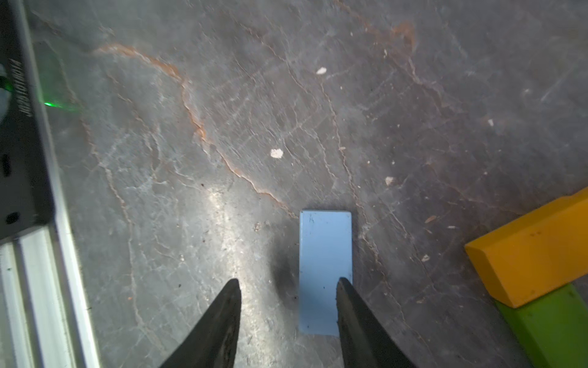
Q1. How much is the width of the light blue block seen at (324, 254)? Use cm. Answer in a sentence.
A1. To grasp the light blue block seen at (324, 254), the gripper must open about 2.9 cm.

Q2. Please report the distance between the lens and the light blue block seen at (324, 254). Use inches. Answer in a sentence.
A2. Measured from the camera, the light blue block seen at (324, 254) is 4.4 in away.

